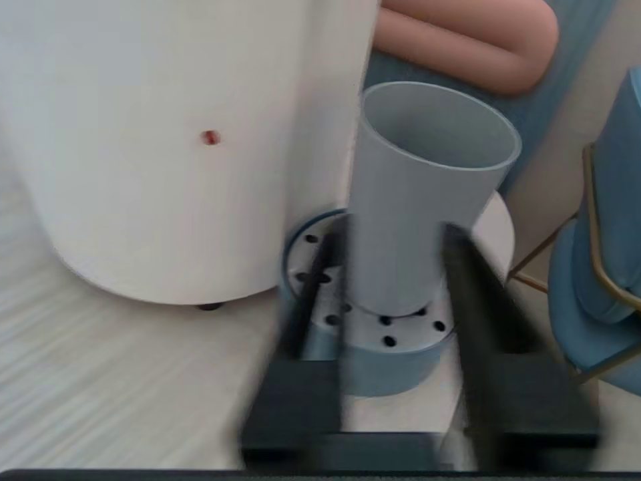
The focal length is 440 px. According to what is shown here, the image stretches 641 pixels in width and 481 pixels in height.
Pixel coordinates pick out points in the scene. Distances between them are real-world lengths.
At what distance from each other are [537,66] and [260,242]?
0.95 m

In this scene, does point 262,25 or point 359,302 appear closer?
point 262,25

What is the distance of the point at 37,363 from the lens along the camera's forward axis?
0.852 feet

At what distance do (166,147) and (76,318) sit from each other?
147mm

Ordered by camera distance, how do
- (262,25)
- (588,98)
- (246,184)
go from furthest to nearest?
(588,98) → (246,184) → (262,25)

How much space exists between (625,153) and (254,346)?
703 millimetres

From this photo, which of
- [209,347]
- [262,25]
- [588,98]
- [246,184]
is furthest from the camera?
[588,98]

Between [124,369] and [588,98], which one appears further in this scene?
[588,98]

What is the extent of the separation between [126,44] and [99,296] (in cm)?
18.3

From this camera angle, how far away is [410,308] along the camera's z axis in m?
0.26

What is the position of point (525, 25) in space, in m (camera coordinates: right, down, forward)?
(0.439, -0.460, 0.901)

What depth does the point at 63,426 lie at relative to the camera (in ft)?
0.78

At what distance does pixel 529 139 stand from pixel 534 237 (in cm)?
33.9

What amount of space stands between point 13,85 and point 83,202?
5.9 centimetres

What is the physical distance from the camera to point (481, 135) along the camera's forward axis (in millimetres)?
219

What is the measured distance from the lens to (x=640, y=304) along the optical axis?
24.51 inches

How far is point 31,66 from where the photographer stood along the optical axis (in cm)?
18.7

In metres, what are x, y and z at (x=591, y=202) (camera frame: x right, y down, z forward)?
(0.527, -0.075, 0.808)

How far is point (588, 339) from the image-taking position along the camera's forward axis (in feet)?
2.56

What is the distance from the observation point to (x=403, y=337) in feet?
0.82

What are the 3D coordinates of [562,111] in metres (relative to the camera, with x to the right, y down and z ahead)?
(0.610, -0.325, 1.054)

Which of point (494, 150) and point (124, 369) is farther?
point (124, 369)

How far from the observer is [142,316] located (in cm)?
28.9
